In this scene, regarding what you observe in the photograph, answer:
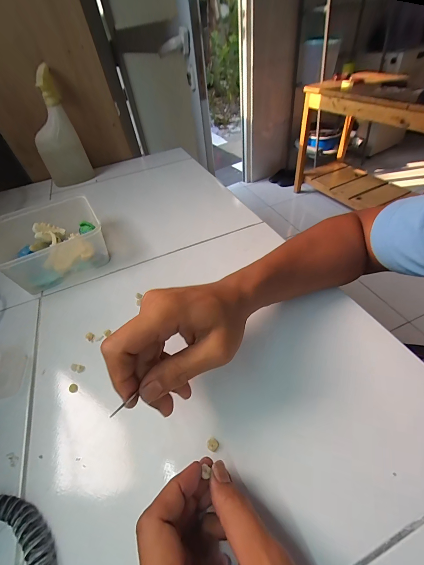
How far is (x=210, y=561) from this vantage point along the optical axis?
0.584 ft

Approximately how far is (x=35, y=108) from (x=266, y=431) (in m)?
0.793

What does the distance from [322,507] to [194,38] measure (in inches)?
36.59

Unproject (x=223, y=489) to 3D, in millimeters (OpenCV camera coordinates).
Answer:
(8, 148, 181)

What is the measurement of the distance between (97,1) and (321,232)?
1.340 meters

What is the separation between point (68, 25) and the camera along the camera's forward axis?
0.524 metres

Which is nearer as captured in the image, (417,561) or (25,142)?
(417,561)

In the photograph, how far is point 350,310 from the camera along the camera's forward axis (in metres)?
0.319

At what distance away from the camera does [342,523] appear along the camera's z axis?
0.636ft

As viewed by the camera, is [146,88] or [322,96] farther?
[322,96]

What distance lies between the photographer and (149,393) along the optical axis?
0.192 metres

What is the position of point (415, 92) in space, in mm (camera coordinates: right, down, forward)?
(940, -877, 1174)

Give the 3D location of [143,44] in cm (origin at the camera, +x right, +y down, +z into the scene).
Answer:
(-25.1, -87.6, 93.4)

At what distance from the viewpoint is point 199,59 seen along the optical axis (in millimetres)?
697

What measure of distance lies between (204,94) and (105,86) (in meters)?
0.329

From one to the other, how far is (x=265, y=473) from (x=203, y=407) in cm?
7.6

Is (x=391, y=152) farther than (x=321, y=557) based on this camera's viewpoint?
Yes

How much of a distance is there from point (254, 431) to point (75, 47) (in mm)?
799

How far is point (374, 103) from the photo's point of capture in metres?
1.138

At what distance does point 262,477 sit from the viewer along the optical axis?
0.217m

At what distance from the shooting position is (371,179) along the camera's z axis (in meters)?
1.852

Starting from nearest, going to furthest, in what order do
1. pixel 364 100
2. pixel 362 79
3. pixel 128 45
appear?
pixel 128 45, pixel 364 100, pixel 362 79

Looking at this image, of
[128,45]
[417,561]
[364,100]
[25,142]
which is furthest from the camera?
[364,100]
